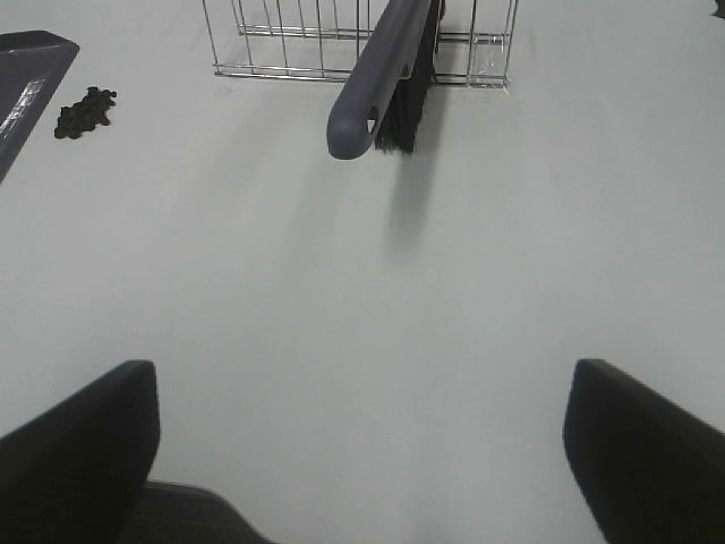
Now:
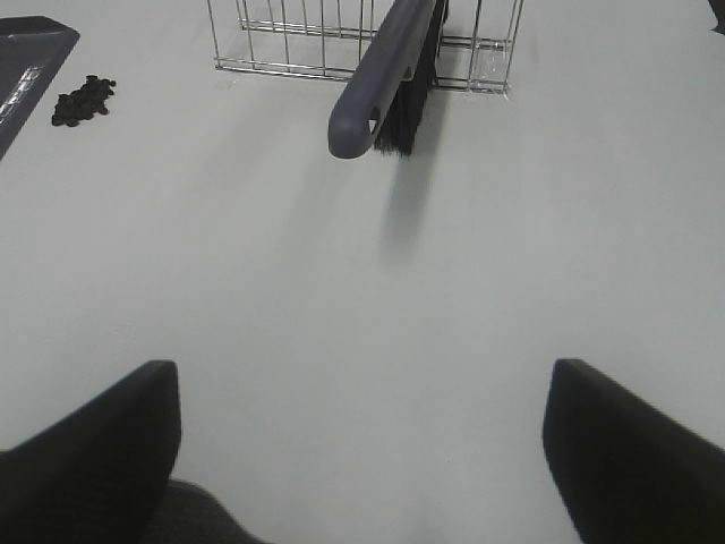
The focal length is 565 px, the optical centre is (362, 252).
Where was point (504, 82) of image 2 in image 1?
[504, 76]
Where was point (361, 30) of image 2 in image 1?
[358, 30]
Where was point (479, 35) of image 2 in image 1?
[477, 30]
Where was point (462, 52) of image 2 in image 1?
[461, 48]
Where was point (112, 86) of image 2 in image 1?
[113, 97]
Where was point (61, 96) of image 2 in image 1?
[63, 109]
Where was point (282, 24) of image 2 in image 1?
[279, 28]
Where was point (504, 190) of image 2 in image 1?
[507, 185]
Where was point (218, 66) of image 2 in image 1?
[217, 72]
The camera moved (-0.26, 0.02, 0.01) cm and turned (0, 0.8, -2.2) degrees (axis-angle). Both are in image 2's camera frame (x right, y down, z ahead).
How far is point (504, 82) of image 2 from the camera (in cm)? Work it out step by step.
Same point in image 1: (504, 76)
Lens distortion: small
Without the rotation = (504, 76) rotated by (0, -0.8, 2.2) degrees = (502, 82)
Shift in x = 502 - 504 = -2 px, too small to triangulate
Depth by eye ≈ 57.2 cm
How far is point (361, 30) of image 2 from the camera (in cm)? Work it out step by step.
Same point in image 1: (358, 30)
Lens distortion: small
Without the rotation = (358, 30) rotated by (0, -0.8, 2.2) degrees = (359, 30)
Shift in x = 359 - 361 = -2 px, too small to triangulate
Depth by eye ≈ 61.5 cm
